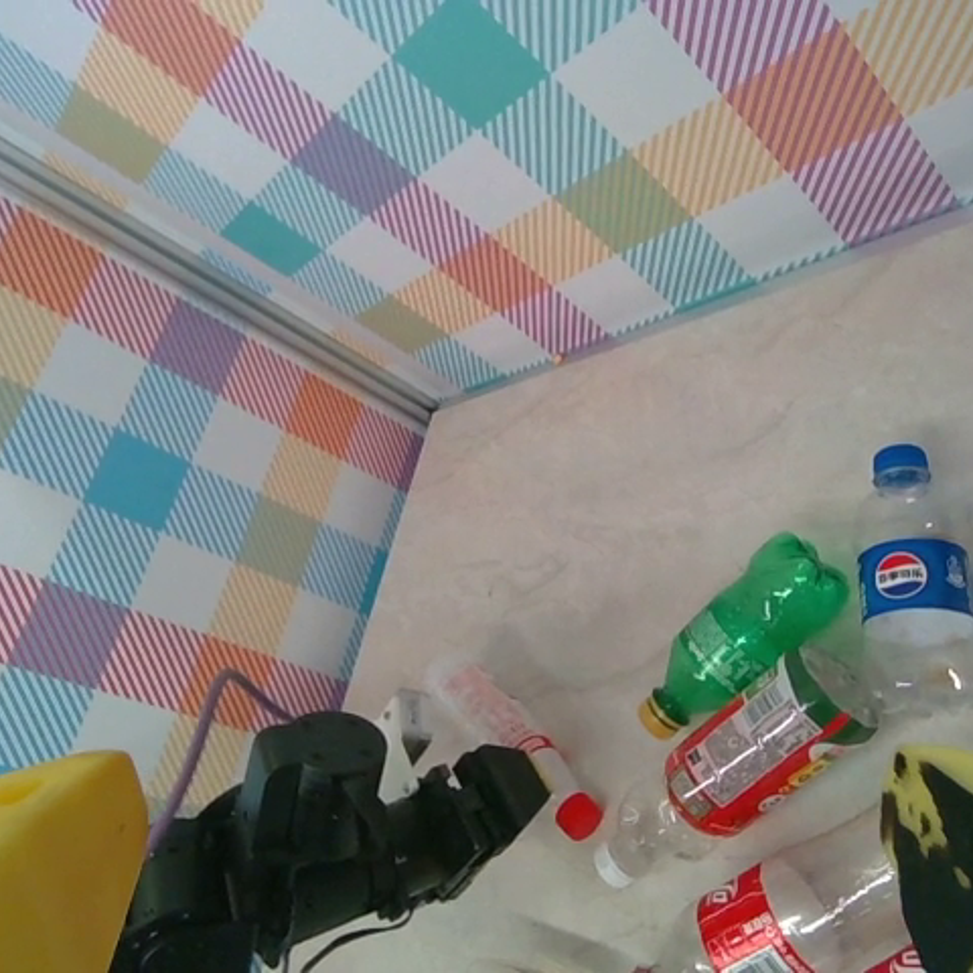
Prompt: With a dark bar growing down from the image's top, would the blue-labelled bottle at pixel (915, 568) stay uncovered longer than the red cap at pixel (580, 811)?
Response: No

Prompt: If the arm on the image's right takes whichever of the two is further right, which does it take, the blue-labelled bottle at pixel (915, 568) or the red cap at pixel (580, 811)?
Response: The blue-labelled bottle

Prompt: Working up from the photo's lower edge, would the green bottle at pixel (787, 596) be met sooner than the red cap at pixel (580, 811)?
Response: No

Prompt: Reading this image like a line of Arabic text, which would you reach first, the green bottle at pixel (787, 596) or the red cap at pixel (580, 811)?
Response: The green bottle

